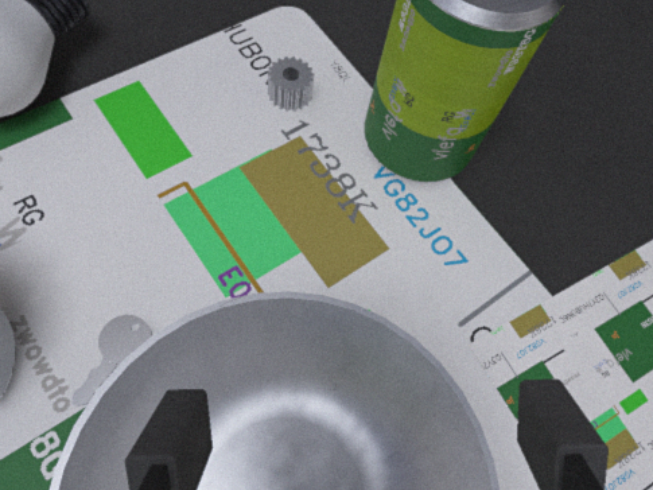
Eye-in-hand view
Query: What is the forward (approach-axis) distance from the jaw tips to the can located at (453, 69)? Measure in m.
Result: 0.137
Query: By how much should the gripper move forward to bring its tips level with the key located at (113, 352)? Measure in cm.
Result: 12.3
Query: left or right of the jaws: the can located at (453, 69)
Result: right
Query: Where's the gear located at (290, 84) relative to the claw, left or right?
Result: left
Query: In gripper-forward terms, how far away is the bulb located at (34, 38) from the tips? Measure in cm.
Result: 18.5
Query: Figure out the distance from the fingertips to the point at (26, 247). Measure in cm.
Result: 22.3
